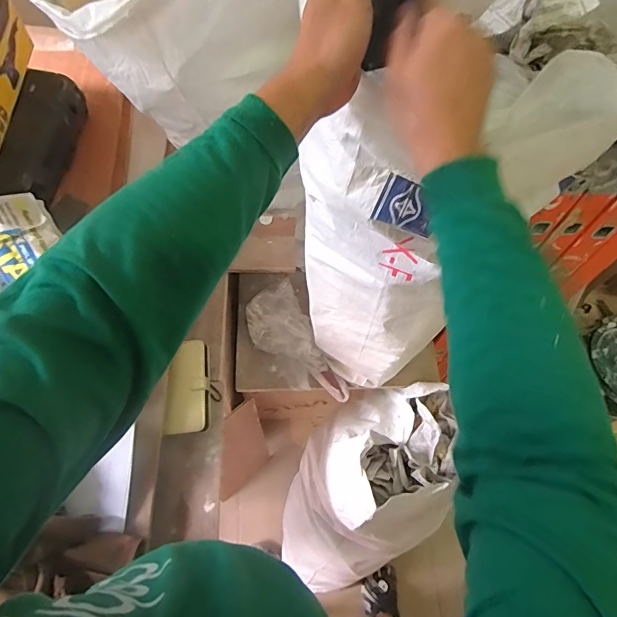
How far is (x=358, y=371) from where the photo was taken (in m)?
0.97

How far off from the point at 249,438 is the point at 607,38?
113.1 cm

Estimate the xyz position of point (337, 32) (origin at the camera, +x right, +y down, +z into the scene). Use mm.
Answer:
(22, -212, 336)

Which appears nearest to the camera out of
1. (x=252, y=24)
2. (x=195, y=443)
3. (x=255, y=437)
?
(x=252, y=24)

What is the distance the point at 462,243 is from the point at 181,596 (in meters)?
0.32

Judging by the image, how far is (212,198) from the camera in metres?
0.32

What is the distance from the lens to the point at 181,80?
59.7cm

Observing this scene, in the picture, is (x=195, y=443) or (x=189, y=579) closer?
(x=189, y=579)

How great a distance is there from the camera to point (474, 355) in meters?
0.32

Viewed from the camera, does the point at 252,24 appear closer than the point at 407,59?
No

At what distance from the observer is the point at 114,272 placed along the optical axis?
28.6 centimetres

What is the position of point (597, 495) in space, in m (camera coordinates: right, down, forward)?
(0.174, 0.113, 0.264)

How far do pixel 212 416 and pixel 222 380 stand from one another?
0.245 ft

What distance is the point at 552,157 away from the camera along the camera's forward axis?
1.402 feet

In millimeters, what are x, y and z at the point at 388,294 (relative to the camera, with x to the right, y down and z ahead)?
(119, -21, 646)

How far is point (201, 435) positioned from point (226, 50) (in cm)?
61.6

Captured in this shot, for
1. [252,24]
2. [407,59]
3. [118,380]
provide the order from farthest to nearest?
[252,24]
[407,59]
[118,380]

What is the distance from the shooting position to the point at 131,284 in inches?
11.54

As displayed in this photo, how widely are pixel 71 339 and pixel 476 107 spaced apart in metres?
0.33

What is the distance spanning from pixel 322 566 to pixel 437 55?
119.5 cm

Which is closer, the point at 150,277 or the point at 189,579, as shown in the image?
the point at 150,277

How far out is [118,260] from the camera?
0.29 metres

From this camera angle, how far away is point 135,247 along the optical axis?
291mm
